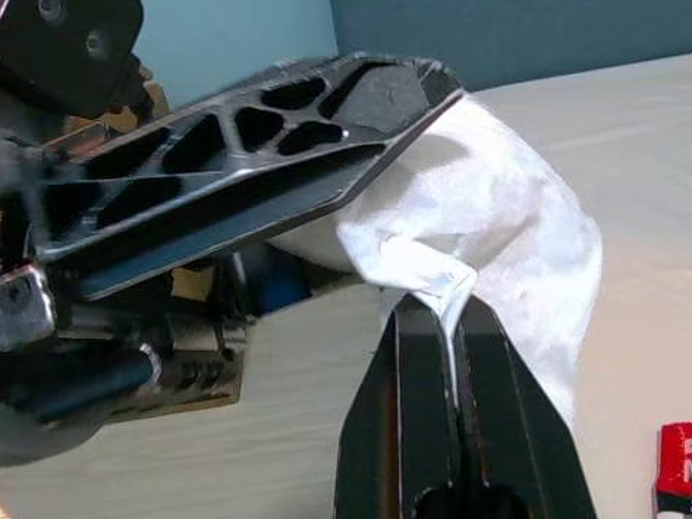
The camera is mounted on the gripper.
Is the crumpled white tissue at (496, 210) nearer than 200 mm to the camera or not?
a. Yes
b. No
a
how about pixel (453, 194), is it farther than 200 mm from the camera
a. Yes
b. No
b
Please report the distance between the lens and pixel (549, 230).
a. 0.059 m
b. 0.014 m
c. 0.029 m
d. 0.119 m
d
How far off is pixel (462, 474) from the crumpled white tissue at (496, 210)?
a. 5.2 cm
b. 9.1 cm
a
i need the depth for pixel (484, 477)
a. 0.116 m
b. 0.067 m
b
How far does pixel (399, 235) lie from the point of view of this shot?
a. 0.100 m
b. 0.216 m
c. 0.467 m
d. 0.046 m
a
